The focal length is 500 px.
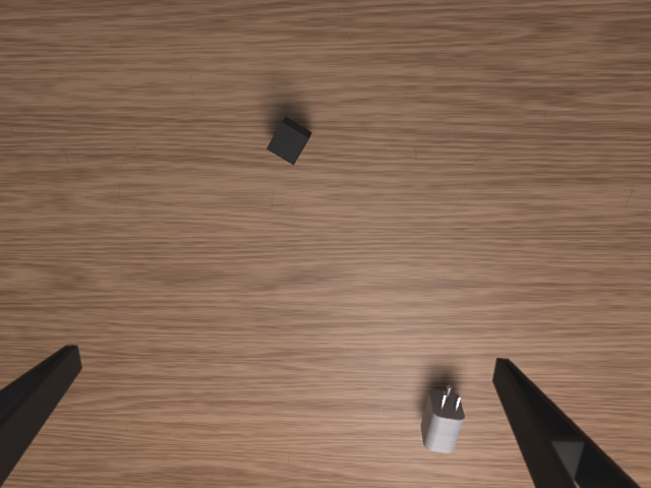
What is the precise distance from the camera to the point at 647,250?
403 millimetres

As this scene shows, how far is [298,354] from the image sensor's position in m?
0.46

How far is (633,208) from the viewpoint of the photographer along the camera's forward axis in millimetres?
390

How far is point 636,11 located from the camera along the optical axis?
337 millimetres

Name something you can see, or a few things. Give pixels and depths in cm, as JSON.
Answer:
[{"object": "plug", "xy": [441, 421], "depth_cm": 43.7}, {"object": "block", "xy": [289, 140], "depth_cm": 36.3}]

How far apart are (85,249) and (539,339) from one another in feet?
1.32

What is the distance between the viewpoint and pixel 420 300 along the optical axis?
1.422ft

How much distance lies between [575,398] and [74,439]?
0.50 metres

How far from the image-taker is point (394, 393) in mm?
474

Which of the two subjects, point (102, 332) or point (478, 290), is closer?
point (478, 290)

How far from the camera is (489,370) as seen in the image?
1.500ft

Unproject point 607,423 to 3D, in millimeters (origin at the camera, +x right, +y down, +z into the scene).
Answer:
(266, 169, 472)

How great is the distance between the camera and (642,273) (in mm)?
411

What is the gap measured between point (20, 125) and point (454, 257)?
0.36 m

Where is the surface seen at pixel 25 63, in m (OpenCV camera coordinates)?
(-0.224, -0.135, 0.376)

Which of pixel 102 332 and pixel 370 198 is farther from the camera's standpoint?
pixel 102 332

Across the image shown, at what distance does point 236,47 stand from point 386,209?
0.17 meters

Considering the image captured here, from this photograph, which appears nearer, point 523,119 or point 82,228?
point 523,119
